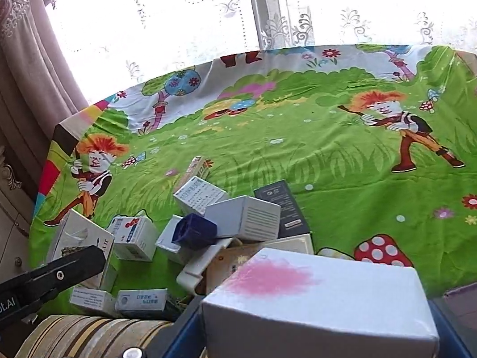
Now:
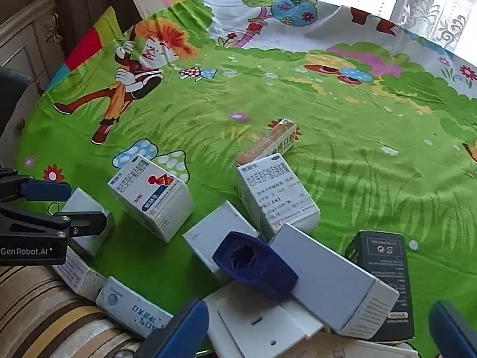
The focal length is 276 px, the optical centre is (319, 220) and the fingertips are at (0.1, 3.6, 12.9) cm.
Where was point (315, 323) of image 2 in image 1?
[229, 240]
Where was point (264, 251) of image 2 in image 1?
[190, 217]
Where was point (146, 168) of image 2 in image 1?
[121, 222]
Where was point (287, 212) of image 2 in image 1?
[207, 201]
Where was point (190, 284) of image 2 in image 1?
[172, 275]
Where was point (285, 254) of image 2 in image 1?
[209, 220]
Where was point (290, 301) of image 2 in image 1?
[218, 240]
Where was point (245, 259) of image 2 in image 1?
[185, 229]
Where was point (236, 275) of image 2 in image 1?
[182, 239]
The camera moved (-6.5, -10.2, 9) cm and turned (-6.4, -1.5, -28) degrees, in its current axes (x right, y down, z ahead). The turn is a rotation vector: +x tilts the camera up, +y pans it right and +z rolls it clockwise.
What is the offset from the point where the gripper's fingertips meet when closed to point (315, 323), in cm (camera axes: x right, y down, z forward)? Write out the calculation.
In image 1: (229, 240)
Lens distortion: small
Without the rotation = (229, 240) rotated by (6.4, 1.5, 28) degrees = (245, 167)
Disparity in y = 167 - 323 = -156 px
Pixels from centre = 167 - 220 = -53 px
Depth = (focal length * move down - pixels from centre * move ahead) / disparity = (276 * (-10.2) - (-53) * 9) / (-156) = (-2815.2 - (-477)) / (-156) = -2338.2 / (-156) = 15.0 cm
Right of the camera ~ -0.2 cm
Down from the camera ~ 5.9 cm
Offset = (right, down, depth) - fingertips = (-0.2, 5.9, 15.0) - (0.1, 3.6, 12.9) = (-0.3, 2.3, 2.1) cm
Between the fingers? no
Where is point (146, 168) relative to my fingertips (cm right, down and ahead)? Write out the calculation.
In image 1: (121, 222)
Lens distortion: too large to triangulate
Depth by eye ~ 19.4 cm
Right of the camera ~ -14.5 cm
Down from the camera ~ -4.3 cm
Offset = (right, down, depth) - fingertips = (-14.5, -4.3, 19.4) - (0.1, 3.6, 12.9) = (-14.6, -7.9, 6.5) cm
Between the fingers? no
